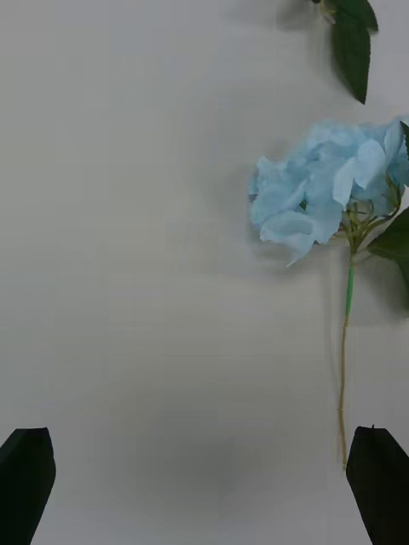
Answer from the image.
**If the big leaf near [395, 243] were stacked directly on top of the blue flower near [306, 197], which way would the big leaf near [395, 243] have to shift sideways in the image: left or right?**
Left

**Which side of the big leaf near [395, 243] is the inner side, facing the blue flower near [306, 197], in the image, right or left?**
Left

